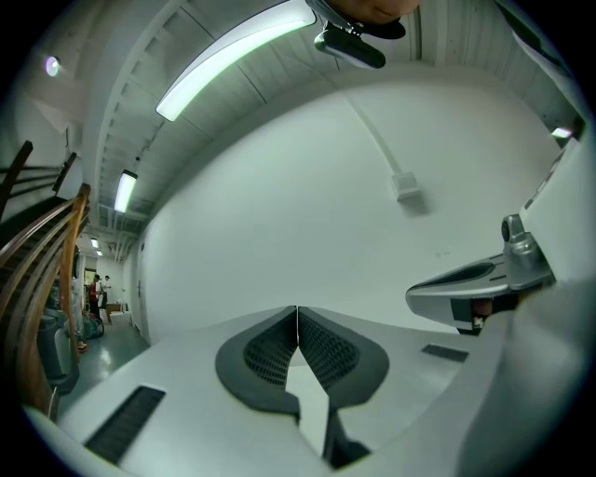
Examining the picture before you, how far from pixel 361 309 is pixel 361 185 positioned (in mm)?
459

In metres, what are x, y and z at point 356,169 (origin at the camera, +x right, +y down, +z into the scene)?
(0.239, -0.289, 0.534)

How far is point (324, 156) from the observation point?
1.987ft

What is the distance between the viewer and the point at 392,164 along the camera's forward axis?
477 millimetres

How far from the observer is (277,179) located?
2.247 feet

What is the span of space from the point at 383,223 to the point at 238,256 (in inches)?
26.00

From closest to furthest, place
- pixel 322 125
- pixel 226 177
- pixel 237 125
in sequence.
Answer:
pixel 322 125 < pixel 226 177 < pixel 237 125

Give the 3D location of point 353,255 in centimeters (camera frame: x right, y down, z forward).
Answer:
(19.0, 6.3, 47.4)

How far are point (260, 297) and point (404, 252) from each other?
594 mm

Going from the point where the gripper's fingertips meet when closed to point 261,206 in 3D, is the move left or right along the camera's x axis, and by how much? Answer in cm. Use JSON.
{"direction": "left", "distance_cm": 20.0}

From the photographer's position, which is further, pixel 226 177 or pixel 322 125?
pixel 226 177

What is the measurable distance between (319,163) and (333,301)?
589 mm

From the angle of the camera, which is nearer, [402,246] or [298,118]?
[402,246]

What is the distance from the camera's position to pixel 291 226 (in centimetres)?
59.5

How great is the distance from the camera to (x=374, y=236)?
45.9cm

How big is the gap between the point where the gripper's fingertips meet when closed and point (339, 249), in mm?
411

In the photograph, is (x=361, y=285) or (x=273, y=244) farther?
(x=273, y=244)

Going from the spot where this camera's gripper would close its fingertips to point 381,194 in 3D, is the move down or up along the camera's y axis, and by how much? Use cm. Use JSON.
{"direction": "up", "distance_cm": 21.9}

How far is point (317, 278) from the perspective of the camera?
0.51m

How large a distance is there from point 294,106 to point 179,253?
1463 mm

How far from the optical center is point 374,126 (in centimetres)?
53.9

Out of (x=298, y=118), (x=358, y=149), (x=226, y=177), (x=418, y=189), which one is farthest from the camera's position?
(x=226, y=177)

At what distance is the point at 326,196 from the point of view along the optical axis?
56.1cm

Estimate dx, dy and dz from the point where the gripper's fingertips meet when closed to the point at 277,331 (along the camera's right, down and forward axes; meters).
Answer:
(-0.022, 0.006, -0.031)

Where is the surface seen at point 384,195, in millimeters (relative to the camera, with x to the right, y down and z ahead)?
(319, -161, 472)

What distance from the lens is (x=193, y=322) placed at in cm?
74.2

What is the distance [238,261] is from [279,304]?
11.90 inches
